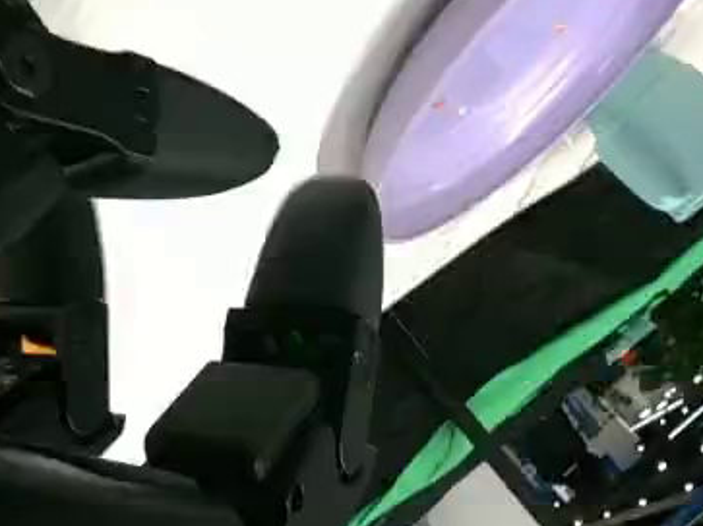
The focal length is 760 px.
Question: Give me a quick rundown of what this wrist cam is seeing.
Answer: Black gripper fingers fill the left and lower part of the view, with one fingertip up against the rim of a purple dish on a bright white surface. A teal object sits near the right edge. Past the white surface there's a black area, a green strip, and a cluttered, blurry background at lower right.

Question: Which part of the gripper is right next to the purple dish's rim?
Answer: the tip of the lower black finger

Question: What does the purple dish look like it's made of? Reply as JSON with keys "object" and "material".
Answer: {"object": "purple dish", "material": "plastic"}

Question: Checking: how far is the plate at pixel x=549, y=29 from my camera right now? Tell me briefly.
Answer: The plate at pixel x=549, y=29 sits 14.6 inches from the camera.

